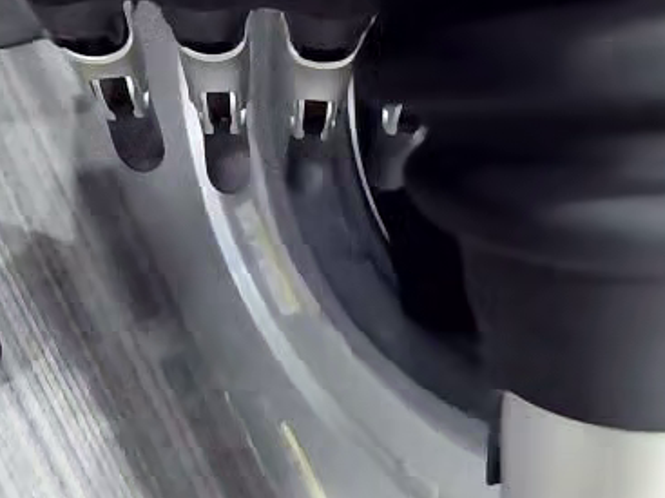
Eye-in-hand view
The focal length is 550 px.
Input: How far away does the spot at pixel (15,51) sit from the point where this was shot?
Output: About 61.6 centimetres
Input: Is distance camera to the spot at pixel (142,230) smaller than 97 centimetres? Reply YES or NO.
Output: YES
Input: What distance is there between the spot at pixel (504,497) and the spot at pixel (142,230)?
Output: About 60.9 centimetres
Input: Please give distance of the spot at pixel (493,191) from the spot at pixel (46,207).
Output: About 63.7 centimetres
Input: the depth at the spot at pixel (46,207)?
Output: About 60.2 centimetres
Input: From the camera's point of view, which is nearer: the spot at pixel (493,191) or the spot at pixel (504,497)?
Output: The spot at pixel (493,191)
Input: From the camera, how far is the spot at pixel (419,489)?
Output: About 33.9 centimetres
